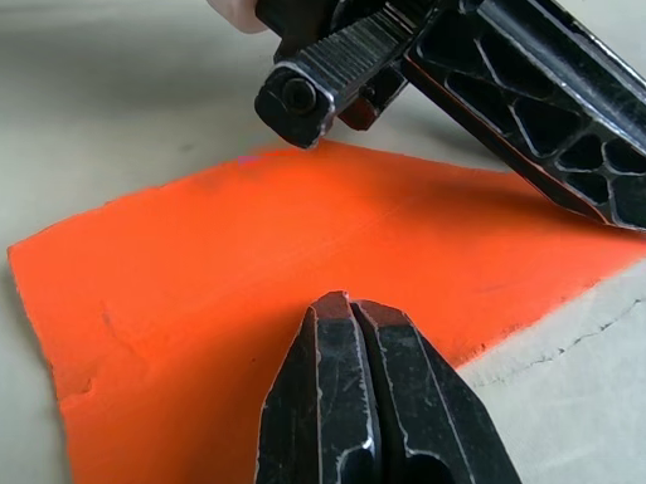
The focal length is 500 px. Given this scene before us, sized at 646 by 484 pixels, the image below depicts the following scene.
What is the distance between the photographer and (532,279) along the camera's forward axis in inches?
4.38

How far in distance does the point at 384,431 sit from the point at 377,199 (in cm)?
7.5

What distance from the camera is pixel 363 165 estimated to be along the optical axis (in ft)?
0.442

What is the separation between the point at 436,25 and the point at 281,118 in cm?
4.0

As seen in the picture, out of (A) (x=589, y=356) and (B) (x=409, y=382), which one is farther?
(A) (x=589, y=356)

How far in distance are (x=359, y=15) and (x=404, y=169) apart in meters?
0.041

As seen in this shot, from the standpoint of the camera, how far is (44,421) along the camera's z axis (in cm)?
9.2

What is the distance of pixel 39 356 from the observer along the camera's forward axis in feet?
0.328

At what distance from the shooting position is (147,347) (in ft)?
0.345

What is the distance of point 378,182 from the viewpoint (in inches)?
5.16

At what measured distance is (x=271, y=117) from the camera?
10.0cm

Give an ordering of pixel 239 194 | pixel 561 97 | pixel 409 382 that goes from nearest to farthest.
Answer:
1. pixel 409 382
2. pixel 561 97
3. pixel 239 194

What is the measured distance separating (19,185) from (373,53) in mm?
101

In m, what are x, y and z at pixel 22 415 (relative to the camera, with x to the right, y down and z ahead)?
(-0.059, 0.034, 0.093)

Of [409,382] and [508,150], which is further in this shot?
[508,150]

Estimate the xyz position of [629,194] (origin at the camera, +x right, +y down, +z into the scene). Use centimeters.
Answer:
(6.7, -1.1, 10.7)

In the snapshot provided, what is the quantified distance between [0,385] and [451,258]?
100mm

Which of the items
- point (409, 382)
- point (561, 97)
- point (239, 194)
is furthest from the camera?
point (239, 194)

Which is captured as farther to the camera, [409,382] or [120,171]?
[120,171]

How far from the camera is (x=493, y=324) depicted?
104mm

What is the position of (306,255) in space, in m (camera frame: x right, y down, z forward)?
(-0.004, 0.003, 0.115)

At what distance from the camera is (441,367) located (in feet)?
0.233

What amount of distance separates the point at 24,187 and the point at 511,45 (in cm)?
12.6
